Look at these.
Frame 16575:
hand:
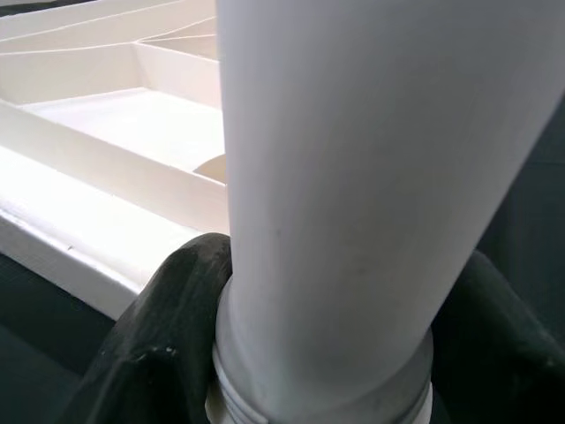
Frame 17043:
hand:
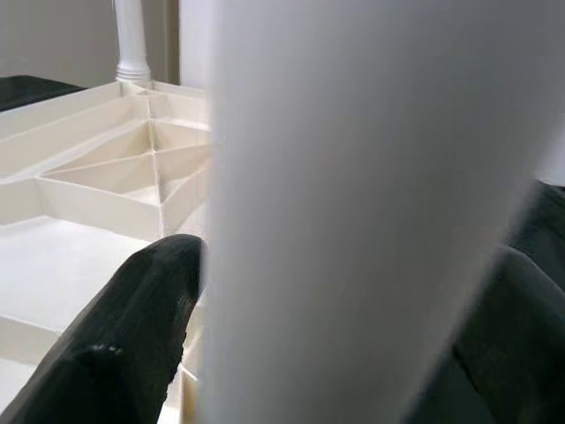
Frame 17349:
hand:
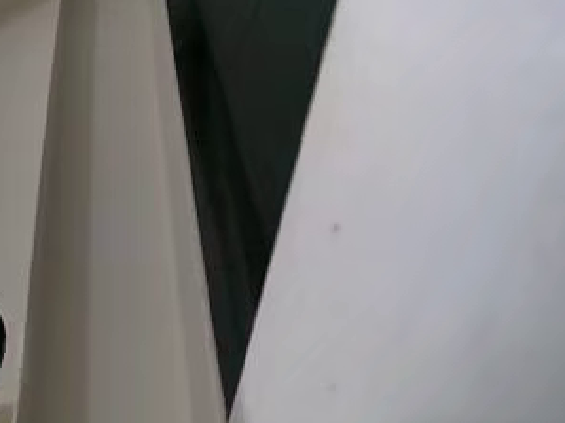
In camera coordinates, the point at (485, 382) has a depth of 2.7 inches.
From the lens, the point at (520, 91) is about 3.1 inches away.
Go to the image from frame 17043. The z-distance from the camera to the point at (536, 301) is 2.6 inches.
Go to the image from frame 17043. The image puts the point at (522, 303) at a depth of 2.7 inches.
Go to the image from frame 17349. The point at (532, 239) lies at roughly 3.2 inches from the camera.
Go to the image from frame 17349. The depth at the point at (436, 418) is 2.6 inches.
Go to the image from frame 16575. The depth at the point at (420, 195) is 2.0 inches.
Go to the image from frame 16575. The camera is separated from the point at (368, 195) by 2.0 inches.
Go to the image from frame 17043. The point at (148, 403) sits 2.5 inches from the camera.
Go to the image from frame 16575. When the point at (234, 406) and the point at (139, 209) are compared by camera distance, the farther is the point at (139, 209).
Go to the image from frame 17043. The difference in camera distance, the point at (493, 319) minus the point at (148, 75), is -17.6 inches.
